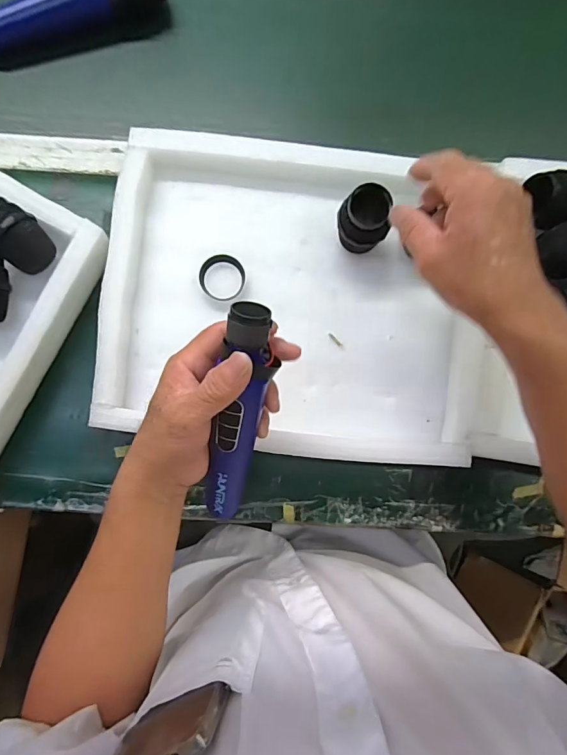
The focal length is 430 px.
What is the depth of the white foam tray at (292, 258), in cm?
41.0
